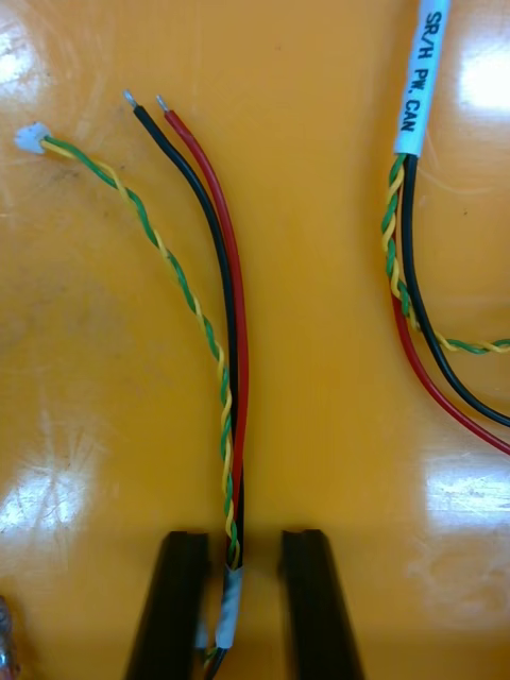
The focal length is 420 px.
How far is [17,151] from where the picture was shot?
75 millimetres

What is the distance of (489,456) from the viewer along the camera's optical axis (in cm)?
9.4

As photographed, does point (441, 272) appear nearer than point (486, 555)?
Yes

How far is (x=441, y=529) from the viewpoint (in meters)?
0.100

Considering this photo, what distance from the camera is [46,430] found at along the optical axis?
3.59 inches

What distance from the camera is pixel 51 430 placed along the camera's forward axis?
9.1 centimetres

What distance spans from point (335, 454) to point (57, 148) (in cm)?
8.1

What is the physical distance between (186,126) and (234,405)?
0.054 m

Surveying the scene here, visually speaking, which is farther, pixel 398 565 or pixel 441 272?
pixel 398 565

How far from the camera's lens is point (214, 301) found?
0.084 meters

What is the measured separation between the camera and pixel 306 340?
0.283 feet

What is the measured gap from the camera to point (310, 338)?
8.6cm

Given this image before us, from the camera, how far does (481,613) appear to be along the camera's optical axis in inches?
4.26

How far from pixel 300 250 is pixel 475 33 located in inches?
1.83

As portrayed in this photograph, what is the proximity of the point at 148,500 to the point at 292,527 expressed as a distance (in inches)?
1.36

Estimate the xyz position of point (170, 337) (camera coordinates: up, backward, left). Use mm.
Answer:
(0, -86, 15)

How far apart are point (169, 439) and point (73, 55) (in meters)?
0.075

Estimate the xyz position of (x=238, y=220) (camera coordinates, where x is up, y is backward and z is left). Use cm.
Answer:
(2.3, -7.9, 0.1)

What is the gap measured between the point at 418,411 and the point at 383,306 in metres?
0.025

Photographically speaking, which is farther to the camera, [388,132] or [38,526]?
[38,526]

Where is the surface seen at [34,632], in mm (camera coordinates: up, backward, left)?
(-76, -108, 55)
